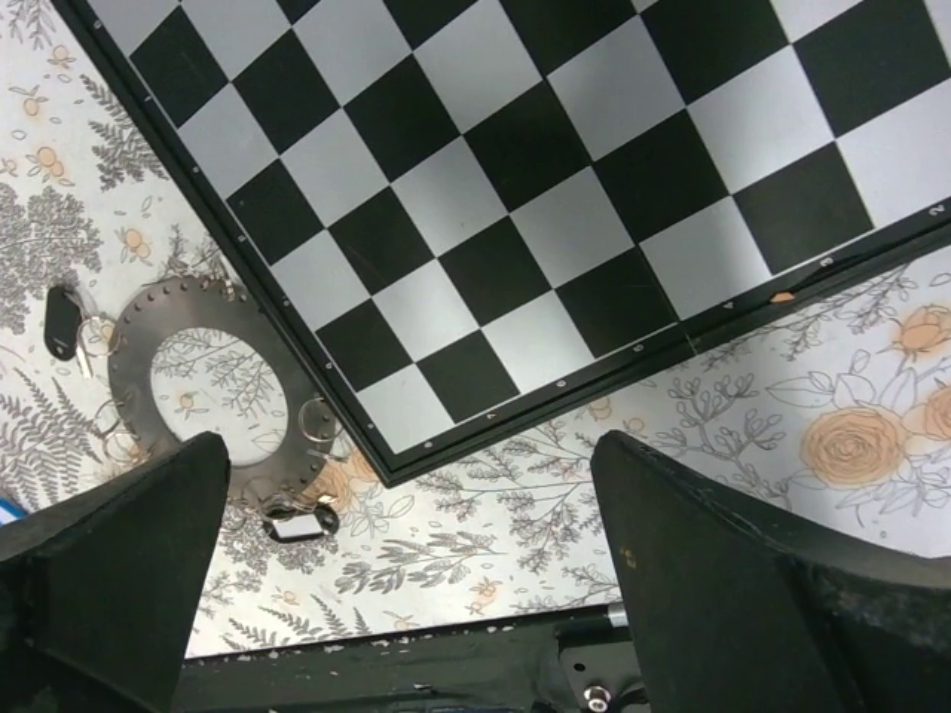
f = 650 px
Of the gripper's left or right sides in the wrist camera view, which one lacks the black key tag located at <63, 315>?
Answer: Right
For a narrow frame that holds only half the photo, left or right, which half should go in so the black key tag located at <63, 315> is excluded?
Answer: Right
